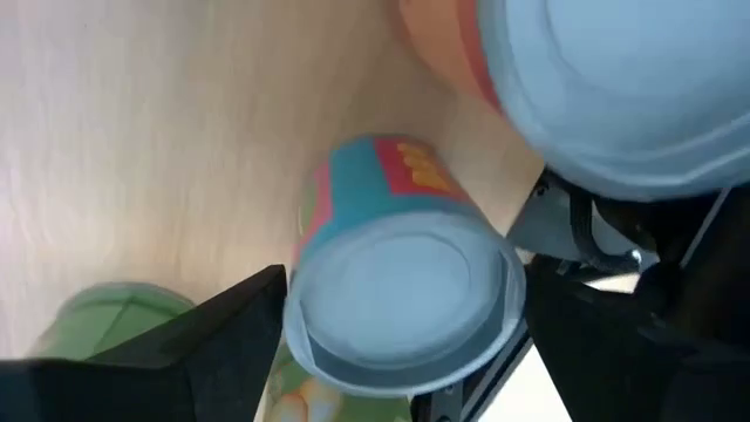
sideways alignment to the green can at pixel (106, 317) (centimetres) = 10.8 to the left
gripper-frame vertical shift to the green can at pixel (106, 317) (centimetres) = 2.7 down
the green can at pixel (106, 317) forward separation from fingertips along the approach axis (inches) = 0.7
